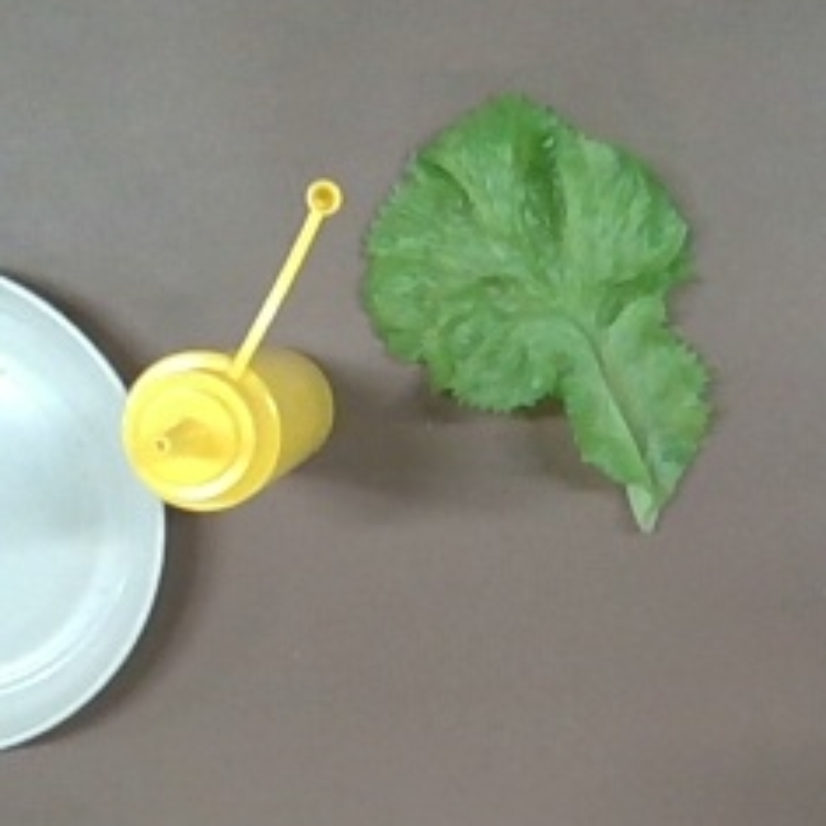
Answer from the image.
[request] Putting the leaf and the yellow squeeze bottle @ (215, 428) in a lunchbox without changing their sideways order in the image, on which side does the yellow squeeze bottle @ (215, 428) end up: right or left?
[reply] left
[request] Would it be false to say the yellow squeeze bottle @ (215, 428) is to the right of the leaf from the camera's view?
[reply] yes
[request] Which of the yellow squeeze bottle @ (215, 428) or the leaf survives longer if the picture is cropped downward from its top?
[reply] the yellow squeeze bottle
